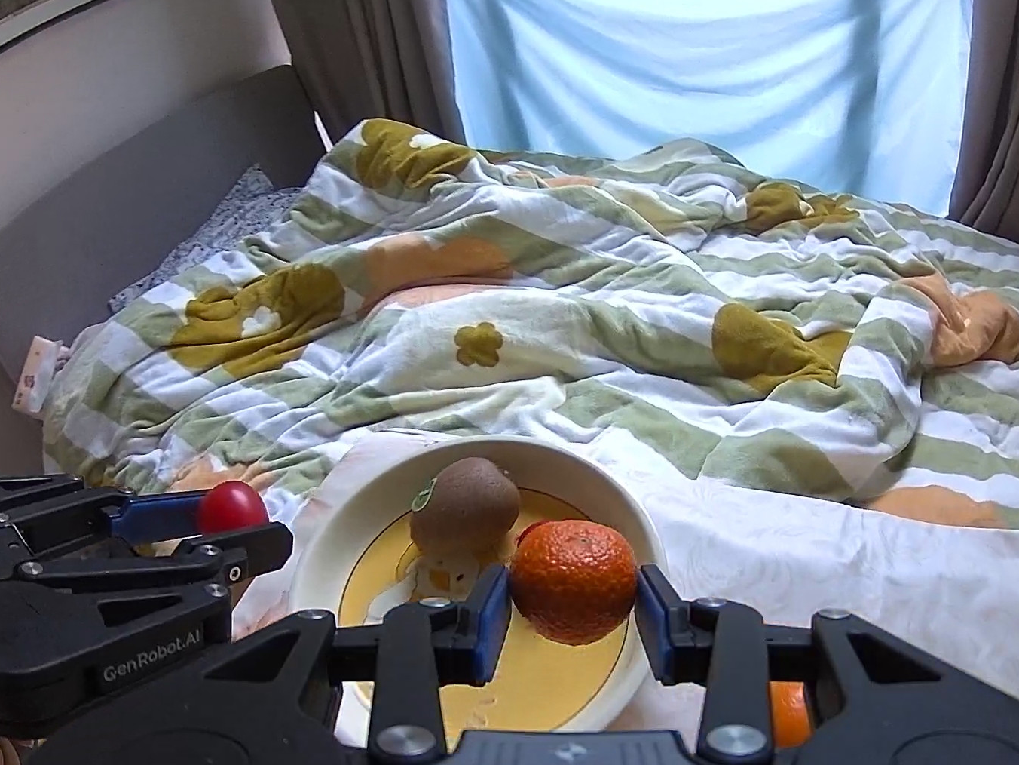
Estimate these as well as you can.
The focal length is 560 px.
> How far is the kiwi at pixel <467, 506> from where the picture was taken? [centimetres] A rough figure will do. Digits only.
28
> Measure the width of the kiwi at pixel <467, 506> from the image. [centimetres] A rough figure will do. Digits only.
6
